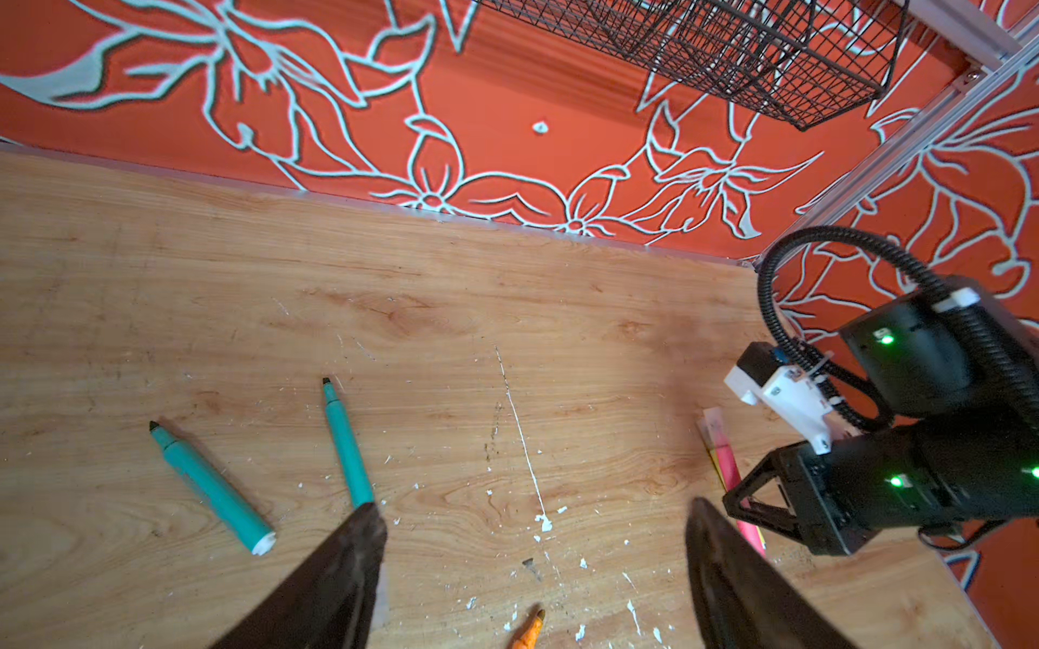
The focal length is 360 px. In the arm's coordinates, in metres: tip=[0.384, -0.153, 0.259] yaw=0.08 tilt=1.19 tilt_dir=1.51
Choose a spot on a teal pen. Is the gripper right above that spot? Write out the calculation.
Teal pen: pixel (254, 532)
Going straight down, the gripper lands at: (413, 600)
Error right in the image ≈ -0.115 m
Error up in the image ≈ 0.032 m
Image right, in the arm's axes = (cos(yaw), sin(yaw)) = (cos(0.08), sin(0.08)) = (0.997, 0.080)
Image up, in the arm's axes = (-sin(yaw), cos(yaw)) = (-0.080, 0.997)
Move = error right × image right + error up × image up = -0.115 × (0.997, 0.080) + 0.032 × (-0.080, 0.997) = (-0.117, 0.023) m
Target = tip + move = (0.384, -0.153) + (-0.117, 0.023) = (0.267, -0.130) m
Distance to move = √((-0.117)² + 0.023²) = 0.119 m
Lined up (within 0.02 m)? 0.119 ≥ 0.02, so no
